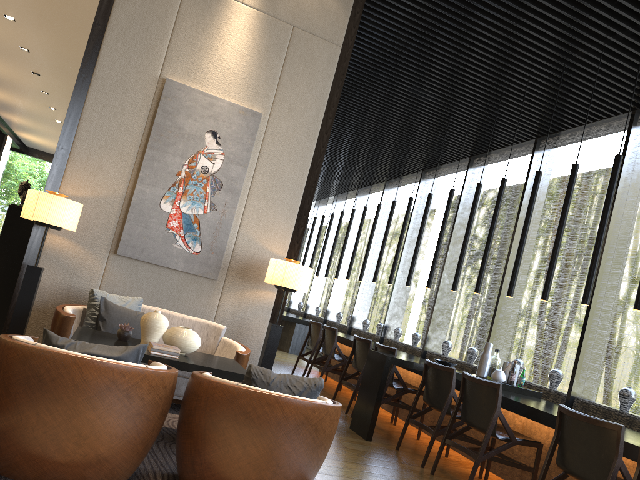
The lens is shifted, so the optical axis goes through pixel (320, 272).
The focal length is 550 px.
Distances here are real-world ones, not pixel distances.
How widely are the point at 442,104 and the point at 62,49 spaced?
23.6 ft

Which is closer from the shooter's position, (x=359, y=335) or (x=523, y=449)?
(x=523, y=449)

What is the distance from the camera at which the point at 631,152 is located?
5.98 meters

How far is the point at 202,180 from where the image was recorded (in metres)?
4.65

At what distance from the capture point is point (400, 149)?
9.32 metres

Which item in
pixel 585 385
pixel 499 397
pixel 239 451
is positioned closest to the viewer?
pixel 239 451

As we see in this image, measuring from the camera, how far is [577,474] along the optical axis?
3201 mm

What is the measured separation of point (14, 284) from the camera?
4.65 meters

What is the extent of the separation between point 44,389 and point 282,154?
10.6ft

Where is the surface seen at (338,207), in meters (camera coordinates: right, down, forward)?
(0.47, -1.68, 14.17)

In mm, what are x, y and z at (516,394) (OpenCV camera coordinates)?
(1828, 1134, 5146)

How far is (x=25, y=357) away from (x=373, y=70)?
554cm

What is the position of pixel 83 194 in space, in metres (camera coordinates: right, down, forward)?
(-1.87, -0.62, 4.38)

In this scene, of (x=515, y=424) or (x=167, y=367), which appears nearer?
(x=167, y=367)

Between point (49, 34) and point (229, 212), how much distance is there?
7.10m

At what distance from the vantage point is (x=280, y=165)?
491 centimetres

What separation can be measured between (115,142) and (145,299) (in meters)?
1.29

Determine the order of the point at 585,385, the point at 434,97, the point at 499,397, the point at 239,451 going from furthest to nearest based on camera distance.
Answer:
the point at 434,97
the point at 585,385
the point at 499,397
the point at 239,451

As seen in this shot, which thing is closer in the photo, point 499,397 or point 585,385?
point 499,397

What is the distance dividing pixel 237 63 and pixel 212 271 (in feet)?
5.91

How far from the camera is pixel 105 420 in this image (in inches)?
88.9

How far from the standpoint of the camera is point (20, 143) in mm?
22026

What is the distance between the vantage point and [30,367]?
2183 mm
